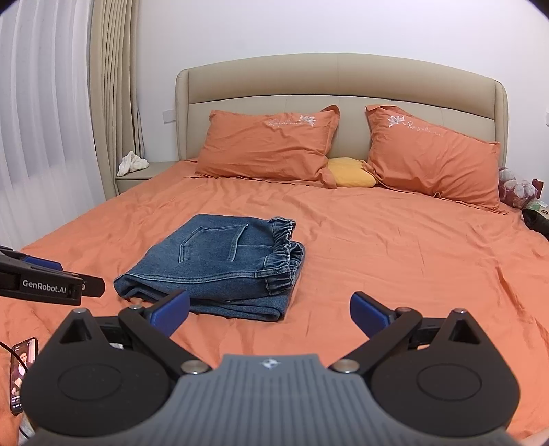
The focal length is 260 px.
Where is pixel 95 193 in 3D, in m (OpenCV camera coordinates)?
(-1.223, -0.265, 1.422)

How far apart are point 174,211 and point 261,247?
0.459 meters

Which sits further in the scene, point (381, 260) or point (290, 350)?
point (381, 260)

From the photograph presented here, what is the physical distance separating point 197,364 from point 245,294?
1.163 ft

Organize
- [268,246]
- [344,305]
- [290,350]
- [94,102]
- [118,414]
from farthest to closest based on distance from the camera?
1. [94,102]
2. [268,246]
3. [344,305]
4. [290,350]
5. [118,414]

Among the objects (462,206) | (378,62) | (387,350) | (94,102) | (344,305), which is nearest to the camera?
(387,350)

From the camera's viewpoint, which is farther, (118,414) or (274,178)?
(274,178)

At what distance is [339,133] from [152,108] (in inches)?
54.89

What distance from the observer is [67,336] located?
0.197 feet

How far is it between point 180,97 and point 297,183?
3.296 feet

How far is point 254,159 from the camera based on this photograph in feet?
3.512

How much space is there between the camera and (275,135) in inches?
41.48

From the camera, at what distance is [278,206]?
820mm

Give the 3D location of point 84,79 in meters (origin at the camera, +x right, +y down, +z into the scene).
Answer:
(-1.205, -0.978, 1.059)

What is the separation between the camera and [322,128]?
1047 millimetres

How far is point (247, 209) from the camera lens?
0.811m

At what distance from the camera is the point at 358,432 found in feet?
0.114

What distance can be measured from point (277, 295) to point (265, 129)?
2.890 feet

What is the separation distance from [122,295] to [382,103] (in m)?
1.285

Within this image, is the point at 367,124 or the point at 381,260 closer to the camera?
the point at 381,260

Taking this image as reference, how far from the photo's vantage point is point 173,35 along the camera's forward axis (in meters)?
1.267

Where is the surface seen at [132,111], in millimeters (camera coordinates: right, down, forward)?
(-1071, -918, 1558)

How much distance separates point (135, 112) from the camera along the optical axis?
1.579 metres
